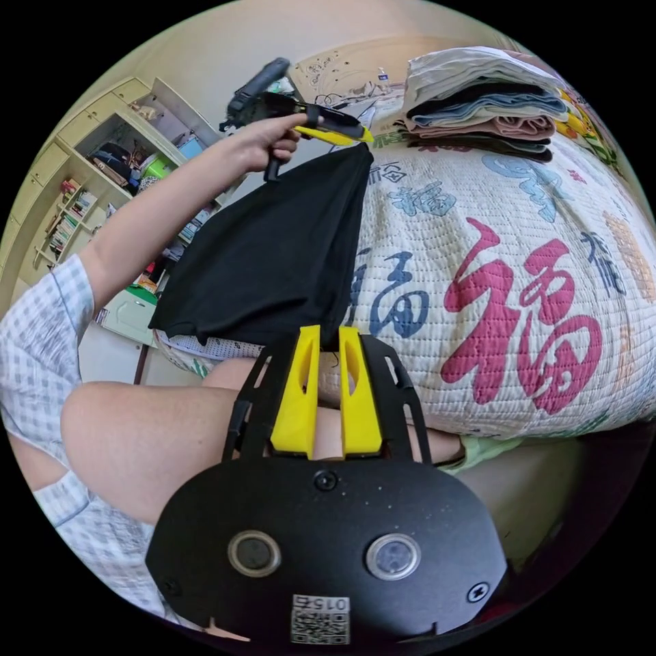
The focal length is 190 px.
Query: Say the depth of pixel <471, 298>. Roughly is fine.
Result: Approx. 6 inches
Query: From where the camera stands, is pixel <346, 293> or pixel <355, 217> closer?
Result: Pixel <346, 293>
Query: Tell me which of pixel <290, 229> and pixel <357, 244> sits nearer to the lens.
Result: Pixel <357, 244>
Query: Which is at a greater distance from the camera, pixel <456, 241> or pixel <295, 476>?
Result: Pixel <456, 241>
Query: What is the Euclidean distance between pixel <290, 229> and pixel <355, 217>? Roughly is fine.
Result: Approx. 4 inches
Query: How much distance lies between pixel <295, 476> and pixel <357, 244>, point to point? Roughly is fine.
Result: Approx. 9 inches
